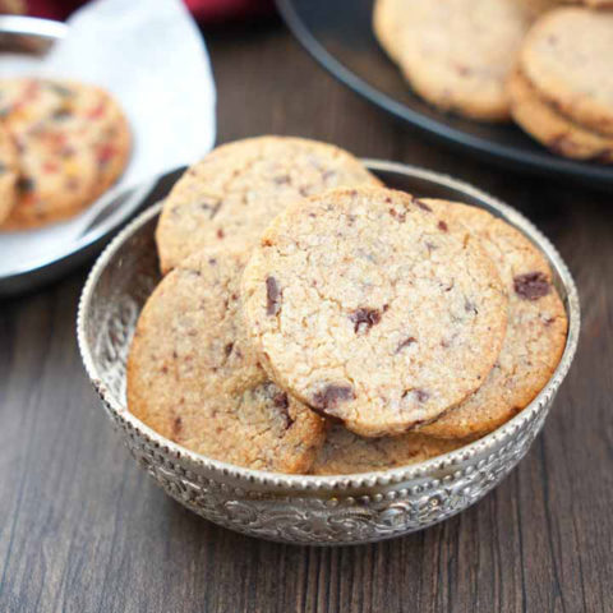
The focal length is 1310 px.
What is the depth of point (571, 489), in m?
0.390
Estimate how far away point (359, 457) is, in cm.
34.0
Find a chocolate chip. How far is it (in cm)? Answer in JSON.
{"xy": [332, 396], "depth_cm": 31.8}
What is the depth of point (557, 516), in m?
0.383
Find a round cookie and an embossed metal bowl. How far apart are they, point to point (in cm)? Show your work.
Round cookie: at (373, 308), depth ≈ 33.3 cm
Embossed metal bowl: at (280, 491), depth ≈ 32.1 cm
Gap in the image plane ≈ 5.1 cm
Depth gap = 33.3 - 32.1 = 1.2 cm
Straight-line distance = √(gap in the image plane² + depth gap²) = √(5.1² + 1.2²) = 5.2 cm
